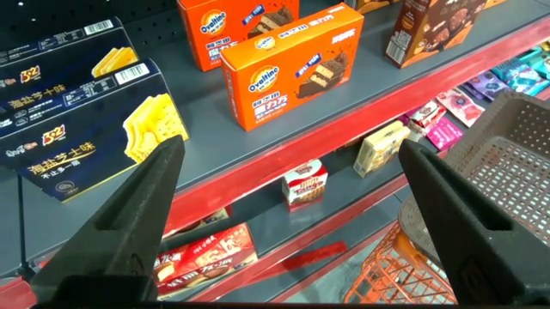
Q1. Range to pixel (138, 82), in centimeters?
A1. Approximately 26.6 cm

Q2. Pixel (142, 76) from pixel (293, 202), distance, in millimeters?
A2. Approximately 517 mm

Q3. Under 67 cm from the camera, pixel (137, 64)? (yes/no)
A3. Yes

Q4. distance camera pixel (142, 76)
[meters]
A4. Approximately 0.268 m

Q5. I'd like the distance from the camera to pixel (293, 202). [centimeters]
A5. Approximately 71.1 cm

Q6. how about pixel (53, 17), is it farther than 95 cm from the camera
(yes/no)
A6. No

